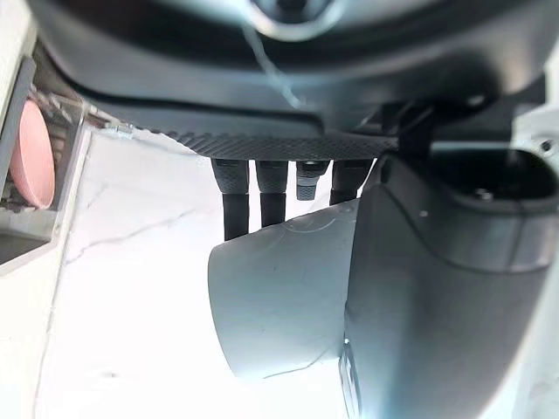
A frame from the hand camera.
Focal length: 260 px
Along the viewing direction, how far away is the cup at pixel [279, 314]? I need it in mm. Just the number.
92

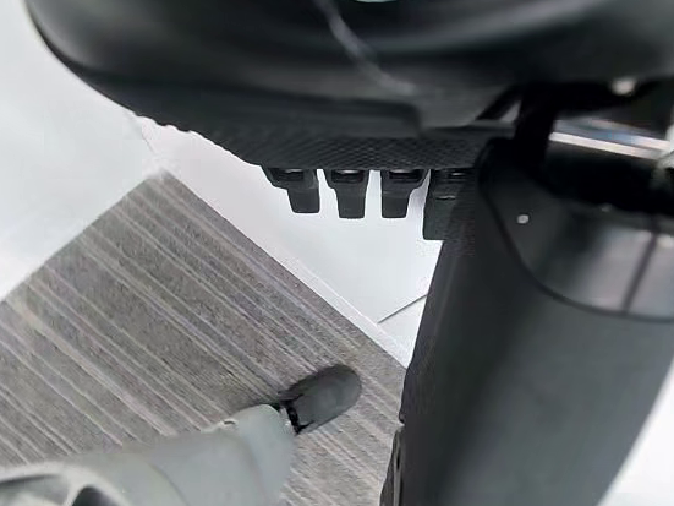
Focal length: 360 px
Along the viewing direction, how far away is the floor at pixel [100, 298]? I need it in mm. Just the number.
578

